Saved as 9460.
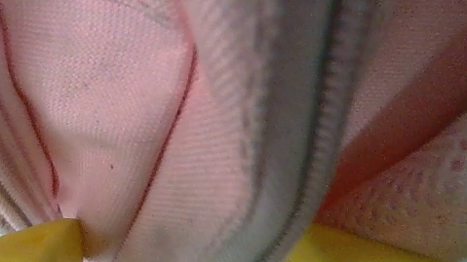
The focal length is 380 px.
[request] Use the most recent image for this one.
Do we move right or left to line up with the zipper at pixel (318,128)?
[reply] Right.
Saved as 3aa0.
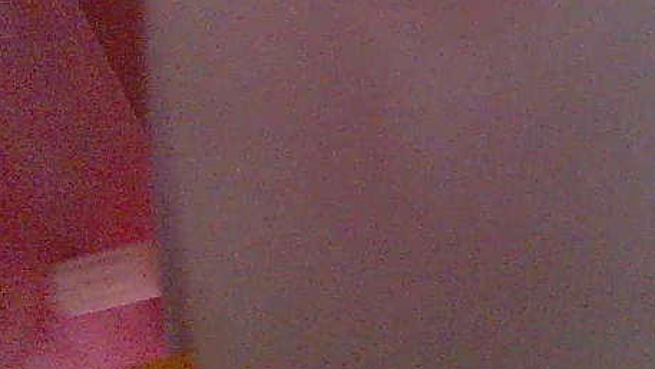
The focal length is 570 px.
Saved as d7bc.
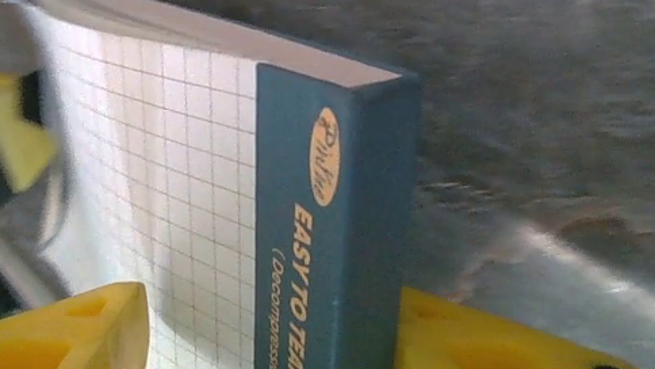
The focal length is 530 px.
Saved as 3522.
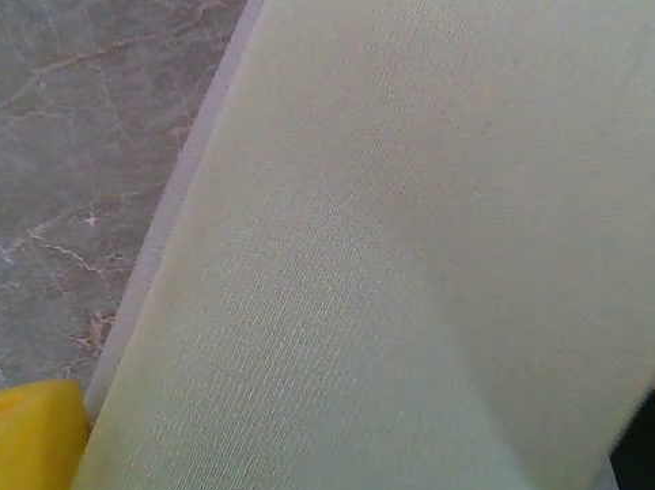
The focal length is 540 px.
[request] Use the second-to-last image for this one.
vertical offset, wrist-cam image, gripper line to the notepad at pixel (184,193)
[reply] Up 1.9 cm.
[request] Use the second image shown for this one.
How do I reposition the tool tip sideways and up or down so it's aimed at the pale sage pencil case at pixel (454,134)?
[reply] Right 0.4 cm; up 5.0 cm.
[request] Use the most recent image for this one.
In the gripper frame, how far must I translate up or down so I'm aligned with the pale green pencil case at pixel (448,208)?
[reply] Up 3.8 cm.
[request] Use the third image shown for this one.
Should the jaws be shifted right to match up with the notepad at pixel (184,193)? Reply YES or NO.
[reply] NO.
